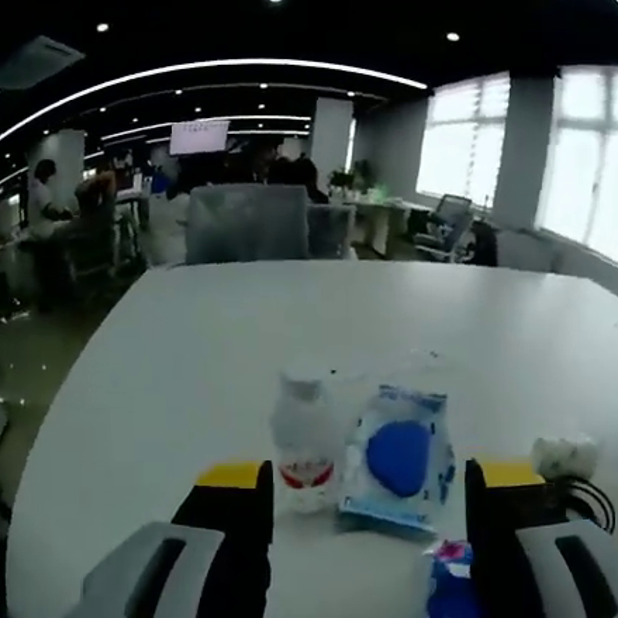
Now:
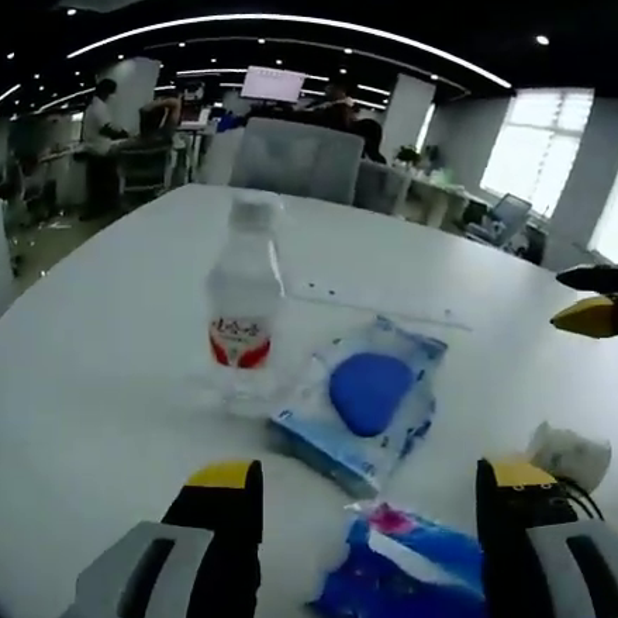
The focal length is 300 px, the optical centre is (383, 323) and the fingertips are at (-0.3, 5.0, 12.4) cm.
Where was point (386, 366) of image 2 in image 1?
[404, 431]
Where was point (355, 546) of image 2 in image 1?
[439, 578]
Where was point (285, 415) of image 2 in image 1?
[348, 502]
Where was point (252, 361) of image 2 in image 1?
[322, 480]
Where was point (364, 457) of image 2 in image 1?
[416, 512]
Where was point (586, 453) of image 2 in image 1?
[578, 454]
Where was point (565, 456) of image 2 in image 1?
[562, 461]
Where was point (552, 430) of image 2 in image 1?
[547, 443]
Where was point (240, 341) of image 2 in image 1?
[310, 472]
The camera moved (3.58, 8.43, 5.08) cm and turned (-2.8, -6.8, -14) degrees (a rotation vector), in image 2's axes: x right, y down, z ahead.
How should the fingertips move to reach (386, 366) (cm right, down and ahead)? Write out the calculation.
Match in image 1: (404, 431)
Lens distortion: too large to triangulate
Depth ≈ 31.3 cm
Right of the camera = (x − centre x) × depth / focal length = (386 − 383) × 31.3 / 300 = 0.3 cm
Down from the camera = (y − centre y) × depth / focal length = (366 − 323) × 31.3 / 300 = 4.5 cm
Offset = (right, down, depth) − fingertips = (0.3, 4.5, 31.3) − (-0.3, 5.0, 12.4) = (0.6, -0.5, 18.9) cm
If I closed now, would that point be between the fingertips? no
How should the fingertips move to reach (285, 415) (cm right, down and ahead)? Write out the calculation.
Match in image 1: (348, 502)
Lens distortion: too large to triangulate
Depth ≈ 23.5 cm
Right of the camera ≈ -8.3 cm
Down from the camera ≈ 7.8 cm
Offset = (right, down, depth) − fingertips = (-8.3, 7.8, 23.5) − (-0.3, 5.0, 12.4) = (-8.0, 2.8, 11.1) cm
If I closed now, would that point be between the fingertips? no
